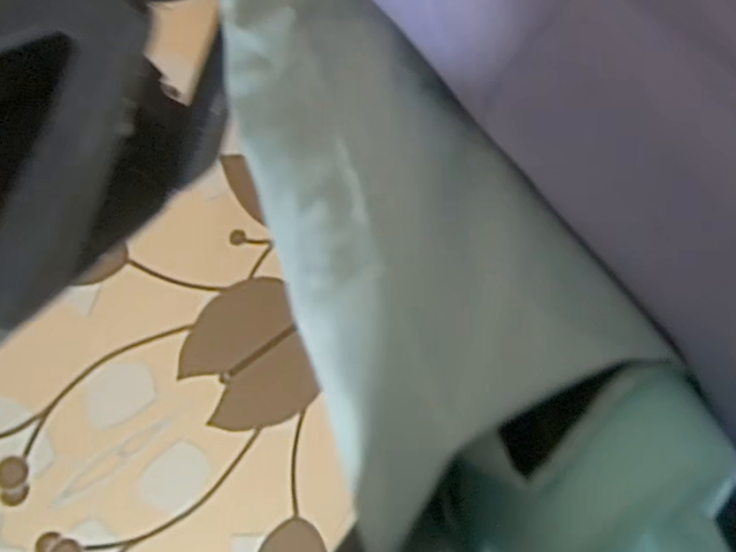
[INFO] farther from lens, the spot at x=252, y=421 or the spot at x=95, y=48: the spot at x=252, y=421
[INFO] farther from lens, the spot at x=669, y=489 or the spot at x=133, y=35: the spot at x=133, y=35
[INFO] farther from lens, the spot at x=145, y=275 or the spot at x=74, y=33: the spot at x=145, y=275
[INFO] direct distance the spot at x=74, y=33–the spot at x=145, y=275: 64.5 centimetres
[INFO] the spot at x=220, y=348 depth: 75.7 centimetres
